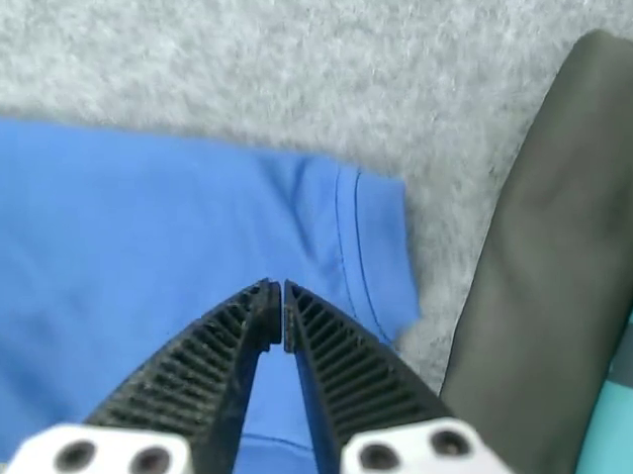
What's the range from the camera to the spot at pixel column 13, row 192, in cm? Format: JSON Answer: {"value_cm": 18.5}
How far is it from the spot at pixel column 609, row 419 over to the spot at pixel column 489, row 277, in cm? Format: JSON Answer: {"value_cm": 6.0}
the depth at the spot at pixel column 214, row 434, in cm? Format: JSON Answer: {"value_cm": 8.4}
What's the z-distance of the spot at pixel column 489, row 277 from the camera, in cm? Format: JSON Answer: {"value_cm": 18.0}
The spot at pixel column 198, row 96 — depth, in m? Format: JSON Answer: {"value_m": 0.174}
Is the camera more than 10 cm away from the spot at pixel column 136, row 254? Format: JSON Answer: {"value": true}
